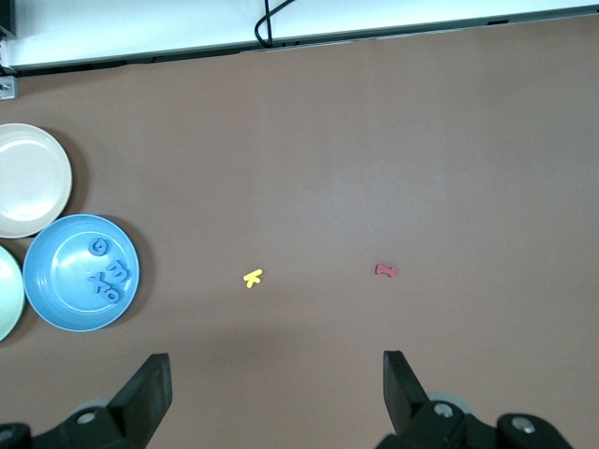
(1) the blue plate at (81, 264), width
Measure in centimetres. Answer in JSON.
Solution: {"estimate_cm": 19}
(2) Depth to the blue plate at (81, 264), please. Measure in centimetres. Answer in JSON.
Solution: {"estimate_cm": 63}
